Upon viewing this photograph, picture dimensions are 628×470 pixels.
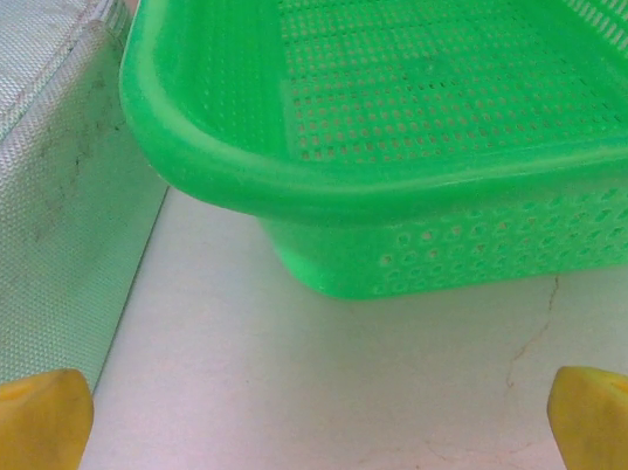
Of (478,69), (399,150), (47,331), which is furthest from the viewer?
(478,69)

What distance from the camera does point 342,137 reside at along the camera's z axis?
243mm

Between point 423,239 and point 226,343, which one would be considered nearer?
point 423,239

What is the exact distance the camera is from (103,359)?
0.165m

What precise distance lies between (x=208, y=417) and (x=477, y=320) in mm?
105

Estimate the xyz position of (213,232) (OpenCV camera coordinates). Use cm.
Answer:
(-4.6, -0.1, 21.2)

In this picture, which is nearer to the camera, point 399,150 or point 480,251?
point 480,251

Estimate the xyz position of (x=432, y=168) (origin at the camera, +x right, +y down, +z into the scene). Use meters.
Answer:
(0.022, -0.013, 0.087)

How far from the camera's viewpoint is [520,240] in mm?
141

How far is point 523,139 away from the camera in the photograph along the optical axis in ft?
0.762

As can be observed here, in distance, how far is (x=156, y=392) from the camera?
166 millimetres

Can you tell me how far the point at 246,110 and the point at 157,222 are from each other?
0.068m

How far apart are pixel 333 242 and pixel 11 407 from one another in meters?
0.083

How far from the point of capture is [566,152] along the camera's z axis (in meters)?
0.088

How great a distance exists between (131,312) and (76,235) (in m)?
0.048

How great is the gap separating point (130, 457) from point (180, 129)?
115 mm

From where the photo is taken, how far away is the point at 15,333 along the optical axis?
0.406 ft

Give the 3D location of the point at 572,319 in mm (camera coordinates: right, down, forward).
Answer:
(97, 32, 174)

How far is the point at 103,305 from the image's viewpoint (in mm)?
165

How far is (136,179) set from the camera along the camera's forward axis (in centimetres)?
18.9

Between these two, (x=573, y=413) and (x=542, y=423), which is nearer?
(x=573, y=413)

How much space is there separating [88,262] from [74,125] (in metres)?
0.046

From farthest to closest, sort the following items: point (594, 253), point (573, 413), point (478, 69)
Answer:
point (478, 69) > point (594, 253) > point (573, 413)
